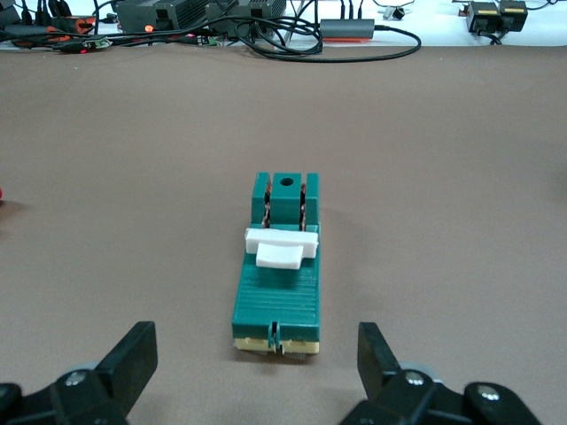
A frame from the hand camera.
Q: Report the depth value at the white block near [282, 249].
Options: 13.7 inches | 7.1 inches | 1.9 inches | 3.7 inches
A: 7.1 inches
